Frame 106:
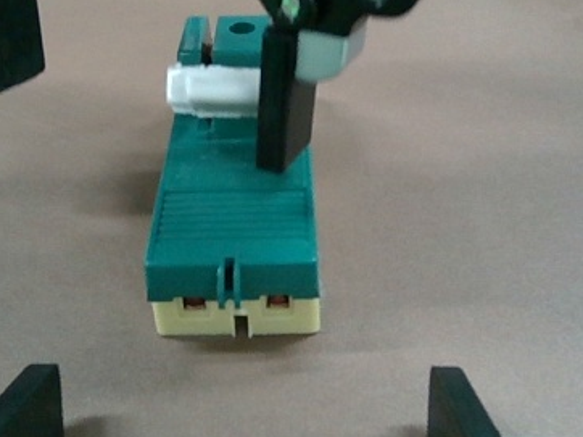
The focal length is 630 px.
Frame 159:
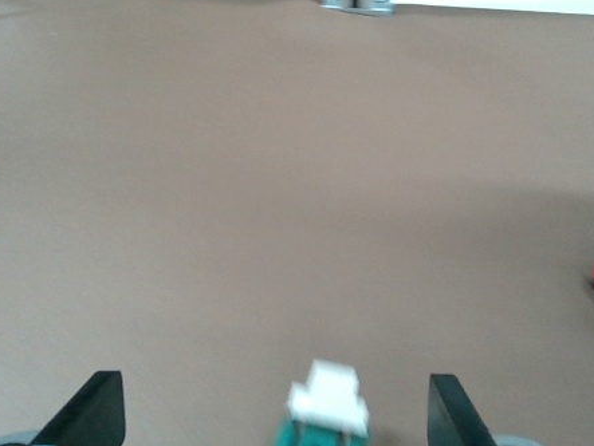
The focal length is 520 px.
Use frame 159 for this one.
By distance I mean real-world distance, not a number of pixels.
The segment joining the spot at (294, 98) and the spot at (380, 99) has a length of 8 cm.
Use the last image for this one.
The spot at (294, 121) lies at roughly 48 cm from the camera.
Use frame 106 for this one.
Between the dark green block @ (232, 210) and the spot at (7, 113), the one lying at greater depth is the spot at (7, 113).
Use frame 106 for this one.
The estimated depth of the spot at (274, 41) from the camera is 15 cm.
